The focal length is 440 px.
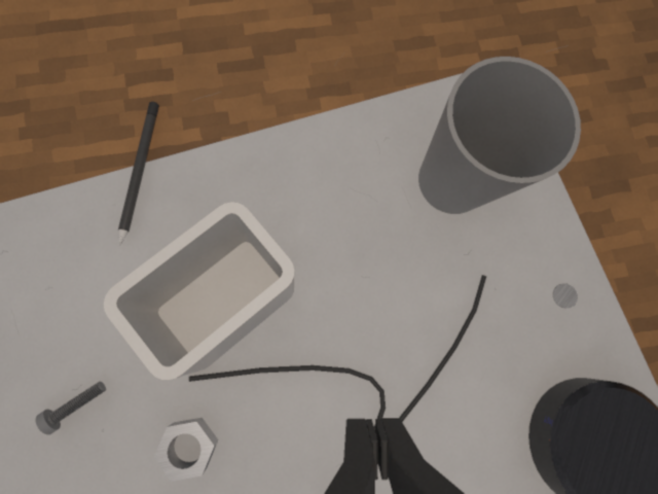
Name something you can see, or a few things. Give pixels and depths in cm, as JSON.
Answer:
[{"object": "bolt", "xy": [53, 418], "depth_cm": 27.9}, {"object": "pen", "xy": [138, 171], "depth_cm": 32.1}, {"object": "cup", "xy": [500, 134], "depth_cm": 31.1}, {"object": "nut", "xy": [174, 461], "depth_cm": 28.0}, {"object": "can", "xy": [595, 438], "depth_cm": 27.9}, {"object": "coin", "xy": [564, 295], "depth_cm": 33.1}]

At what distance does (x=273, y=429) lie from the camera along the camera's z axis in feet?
0.978

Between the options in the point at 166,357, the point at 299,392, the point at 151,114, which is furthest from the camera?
the point at 151,114

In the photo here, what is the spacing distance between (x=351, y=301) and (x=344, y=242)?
44 mm

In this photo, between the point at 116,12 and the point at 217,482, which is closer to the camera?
the point at 217,482

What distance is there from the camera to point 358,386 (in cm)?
30.8

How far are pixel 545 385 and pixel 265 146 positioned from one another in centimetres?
27.1

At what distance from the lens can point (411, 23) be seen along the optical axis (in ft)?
1.227

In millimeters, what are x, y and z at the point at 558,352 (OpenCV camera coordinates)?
(169, 77, 324)

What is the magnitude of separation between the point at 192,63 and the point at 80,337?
0.222 metres

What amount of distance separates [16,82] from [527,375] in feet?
1.441

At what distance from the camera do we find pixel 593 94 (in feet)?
1.224

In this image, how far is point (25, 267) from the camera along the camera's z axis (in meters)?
0.308

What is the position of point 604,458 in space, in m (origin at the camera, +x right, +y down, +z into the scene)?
(0.172, 0.132, 0.277)

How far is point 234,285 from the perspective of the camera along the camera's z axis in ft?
1.027

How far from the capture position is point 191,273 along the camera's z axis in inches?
11.52

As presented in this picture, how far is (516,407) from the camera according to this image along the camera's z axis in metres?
0.314
